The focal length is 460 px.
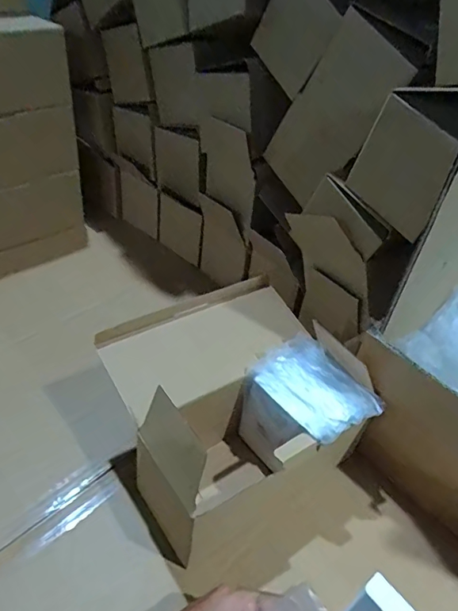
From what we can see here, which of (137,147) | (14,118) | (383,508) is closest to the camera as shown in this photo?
(383,508)

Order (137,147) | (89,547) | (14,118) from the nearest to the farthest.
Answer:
(89,547) < (14,118) < (137,147)

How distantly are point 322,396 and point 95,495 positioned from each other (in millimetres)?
233

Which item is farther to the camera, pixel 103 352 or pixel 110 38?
pixel 110 38

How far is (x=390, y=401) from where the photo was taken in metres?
0.434

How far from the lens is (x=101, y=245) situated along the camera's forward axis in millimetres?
718

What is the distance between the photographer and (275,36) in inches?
19.44

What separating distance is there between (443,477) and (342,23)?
418mm

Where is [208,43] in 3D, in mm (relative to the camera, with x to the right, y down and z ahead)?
(-23, -304, 531)

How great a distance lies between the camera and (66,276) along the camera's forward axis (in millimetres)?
700

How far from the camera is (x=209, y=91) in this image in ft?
1.867

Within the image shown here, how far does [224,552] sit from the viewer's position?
40.3cm

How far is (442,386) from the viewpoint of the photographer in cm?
38.5

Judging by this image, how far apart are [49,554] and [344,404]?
29.1 centimetres

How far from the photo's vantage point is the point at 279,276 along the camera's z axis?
58.4 centimetres

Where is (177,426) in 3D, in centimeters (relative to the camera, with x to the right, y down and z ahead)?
(-4.0, 9.2, 34.8)

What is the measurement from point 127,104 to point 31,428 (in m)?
0.540

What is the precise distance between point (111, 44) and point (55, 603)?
637 mm

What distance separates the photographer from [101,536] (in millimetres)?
403

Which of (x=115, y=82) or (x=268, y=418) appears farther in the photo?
(x=115, y=82)

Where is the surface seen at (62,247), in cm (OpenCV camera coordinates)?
(-28.0, -9.8, 76.8)

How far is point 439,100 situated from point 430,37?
0.168 ft

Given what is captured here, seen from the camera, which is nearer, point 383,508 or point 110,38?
point 383,508
